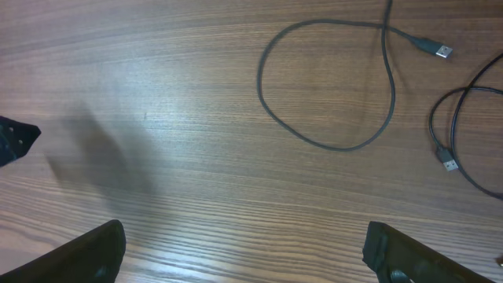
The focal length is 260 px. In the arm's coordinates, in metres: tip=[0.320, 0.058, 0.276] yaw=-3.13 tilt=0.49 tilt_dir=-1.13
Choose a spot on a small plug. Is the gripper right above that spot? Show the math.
Small plug: pixel (444, 154)
Spot straight below the gripper: (291, 167)
Offset right in the picture ≈ 0.196 m
Offset up in the picture ≈ 0.023 m
Picture right, in the arm's axes = (cos(yaw), sin(yaw)) = (cos(-3.13), sin(-3.13)) = (-1.000, -0.012)
Picture up, in the arm's axes = (-sin(yaw), cos(yaw)) = (0.012, -1.000)
Move = offset right × picture right + offset up × picture up = 0.196 × (-1.000, -0.012) + 0.023 × (0.012, -1.000) = (-0.196, -0.025) m
Goal = tip + move = (0.320, 0.058) + (-0.196, -0.025) = (0.124, 0.033) m
Length of the move = √((-0.196)² + (-0.025)²) = 0.198 m
Lined up (within 0.02 m)? 0.198 ≥ 0.02, so no
